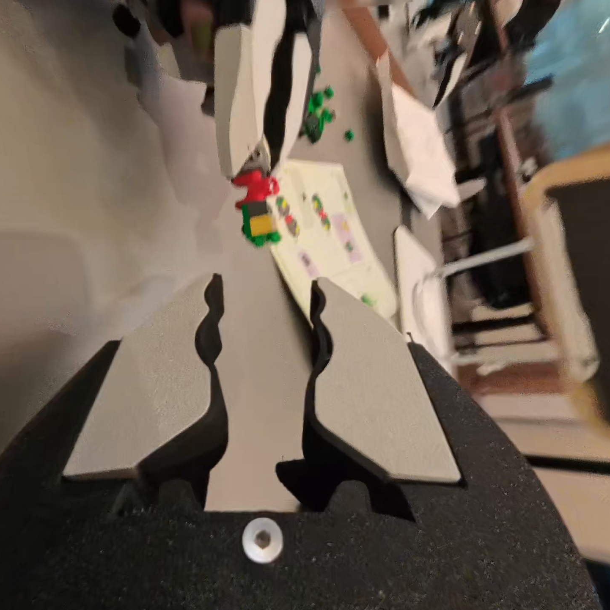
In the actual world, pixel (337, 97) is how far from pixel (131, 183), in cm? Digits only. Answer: 34.6
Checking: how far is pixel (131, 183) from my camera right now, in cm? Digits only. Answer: 18.2
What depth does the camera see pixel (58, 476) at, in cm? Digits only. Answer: 5.6
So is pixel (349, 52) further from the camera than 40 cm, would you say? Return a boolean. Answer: true
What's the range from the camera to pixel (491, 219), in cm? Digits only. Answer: 186.3
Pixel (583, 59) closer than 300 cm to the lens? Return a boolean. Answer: false
